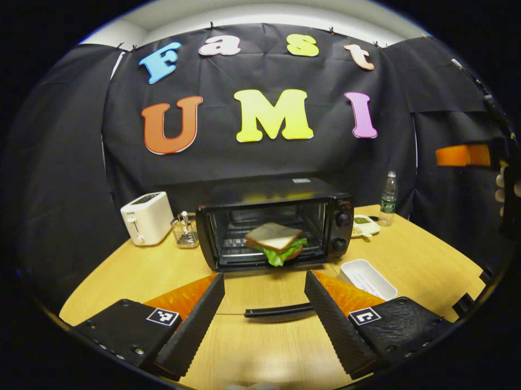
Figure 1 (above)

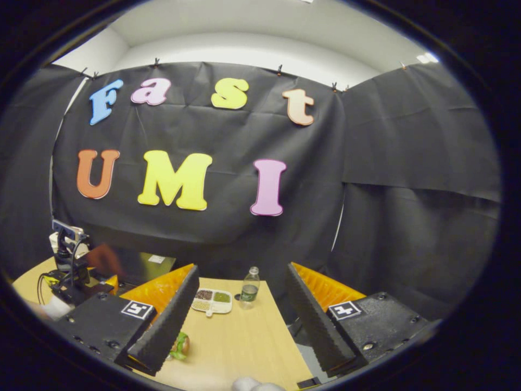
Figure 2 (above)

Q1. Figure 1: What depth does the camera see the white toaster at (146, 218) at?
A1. 18.0 inches

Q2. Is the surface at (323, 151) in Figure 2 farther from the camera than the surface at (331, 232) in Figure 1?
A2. Yes

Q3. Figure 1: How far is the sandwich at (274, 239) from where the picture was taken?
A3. 14.2 inches

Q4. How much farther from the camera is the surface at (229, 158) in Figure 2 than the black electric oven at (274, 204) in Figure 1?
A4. 18.0 inches

